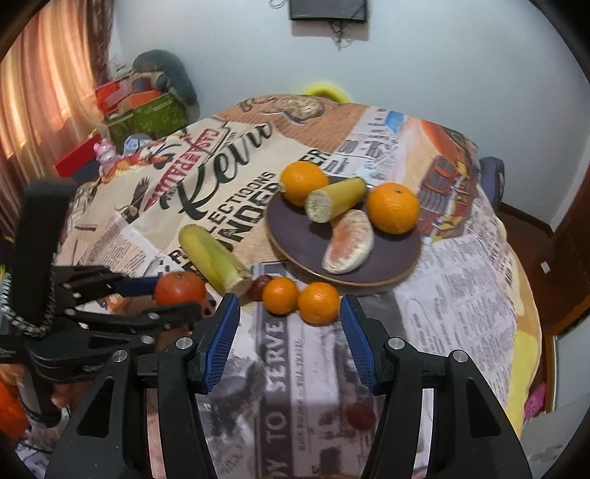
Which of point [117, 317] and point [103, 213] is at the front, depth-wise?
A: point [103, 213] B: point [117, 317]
B
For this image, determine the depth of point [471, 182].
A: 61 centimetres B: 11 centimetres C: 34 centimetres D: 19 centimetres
C
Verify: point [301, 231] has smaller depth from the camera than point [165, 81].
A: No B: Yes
B
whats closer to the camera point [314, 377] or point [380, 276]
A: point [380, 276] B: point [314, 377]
B
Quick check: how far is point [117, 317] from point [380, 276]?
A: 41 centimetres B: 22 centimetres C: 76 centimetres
B
